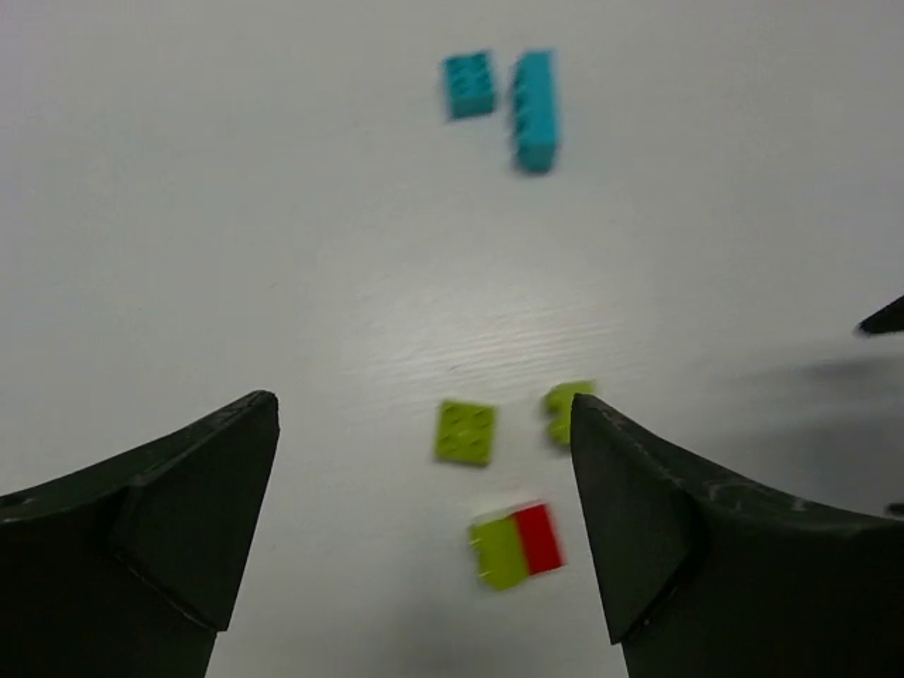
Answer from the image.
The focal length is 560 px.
Query: Camera view: the green lego located at (466, 427) left or right of the gripper? Answer in JSON.
Result: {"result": "right"}
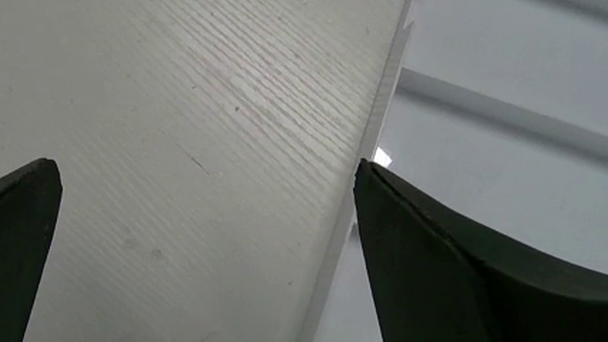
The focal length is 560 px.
Query: Camera view: the white tray located at (531, 100) left or right of the gripper? Answer in JSON.
Result: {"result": "right"}
